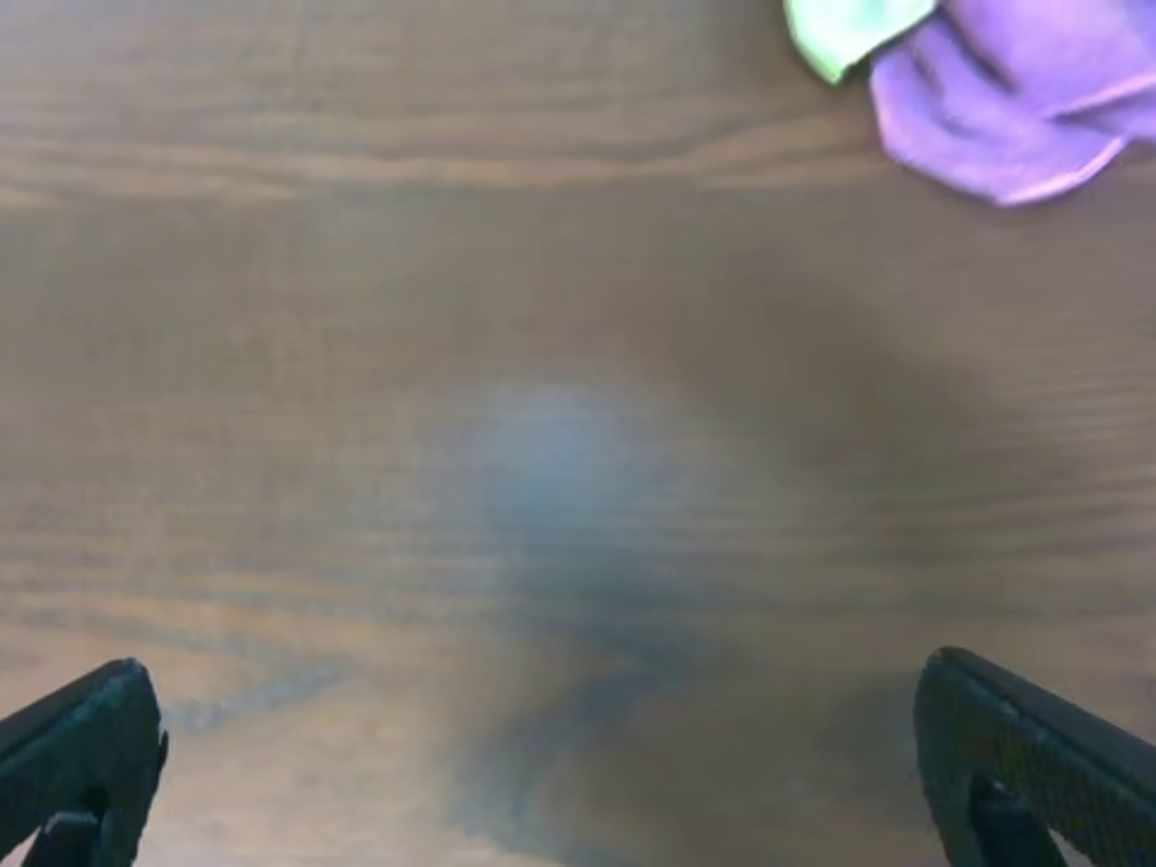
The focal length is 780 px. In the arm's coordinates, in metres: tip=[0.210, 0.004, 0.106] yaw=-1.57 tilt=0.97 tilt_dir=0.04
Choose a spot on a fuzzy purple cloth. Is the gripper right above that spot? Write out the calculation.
Fuzzy purple cloth: at (1022, 85)
Where the gripper would land: (544, 811)
Gap right in the image ~ 0.172 m
Gap up in the image ~ 0.230 m
Image right, in the arm's axes = (cos(yaw), sin(yaw)) = (cos(-1.57), sin(-1.57)) = (0.001, -1.000)
Image up, in the arm's axes = (-sin(yaw), cos(yaw)) = (1.000, 0.001)
Move = gap right * image right + gap up * image up = 0.172 * (0.001, -1.000) + 0.230 * (1.000, 0.001) = (0.230, -0.172) m
New position = tip + move = (0.210, 0.004) + (0.230, -0.172) = (0.440, -0.168) m
Length of the move = sqrt(0.230**2 + (-0.172)**2) = 0.287 m
Lined up (within 0.02 m)? 0.287 >= 0.02, so no
